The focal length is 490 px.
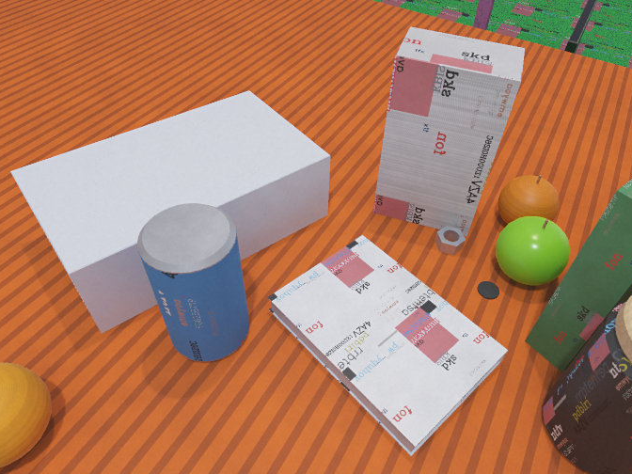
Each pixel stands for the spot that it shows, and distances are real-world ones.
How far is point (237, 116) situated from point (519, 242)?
30.6 cm

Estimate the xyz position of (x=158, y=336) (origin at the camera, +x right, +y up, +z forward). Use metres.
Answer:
(-0.134, -0.084, 0.424)

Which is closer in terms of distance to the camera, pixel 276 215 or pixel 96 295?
pixel 96 295

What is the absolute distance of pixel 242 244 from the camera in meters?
0.47

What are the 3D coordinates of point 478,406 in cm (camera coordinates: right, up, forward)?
(12.9, -13.5, 38.2)

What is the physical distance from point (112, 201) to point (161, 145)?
8.3cm

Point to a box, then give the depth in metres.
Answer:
(163, 173), 0.446 metres

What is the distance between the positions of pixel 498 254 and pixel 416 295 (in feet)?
0.31

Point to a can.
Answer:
(197, 279)

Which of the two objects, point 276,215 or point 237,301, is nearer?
point 237,301

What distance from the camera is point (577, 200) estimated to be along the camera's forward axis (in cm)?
55.4

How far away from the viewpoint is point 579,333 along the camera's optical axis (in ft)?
1.21

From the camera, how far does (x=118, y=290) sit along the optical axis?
40.6 cm

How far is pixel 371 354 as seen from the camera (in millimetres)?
392

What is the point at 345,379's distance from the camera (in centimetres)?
38.6

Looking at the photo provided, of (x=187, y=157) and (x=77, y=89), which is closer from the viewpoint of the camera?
(x=187, y=157)

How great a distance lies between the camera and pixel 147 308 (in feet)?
1.45

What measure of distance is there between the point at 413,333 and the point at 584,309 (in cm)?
13.2

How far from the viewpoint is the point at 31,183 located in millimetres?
433
